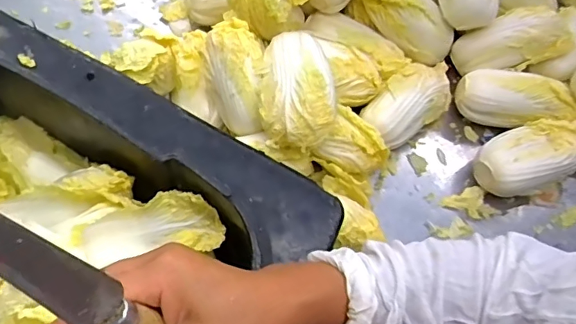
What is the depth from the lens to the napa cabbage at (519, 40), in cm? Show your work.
Edges: (452, 62), (566, 22)
Physical size across the line of sight ≈ 16.0 cm
Size in the image = sqrt((566 - 452)^2 + (62 - 22)^2) = 121 px
Focal length ≈ 480 px
Distance from the camera = focal length * physical size / size in the image = 480 * 16.0 / 121 = 63.5 cm
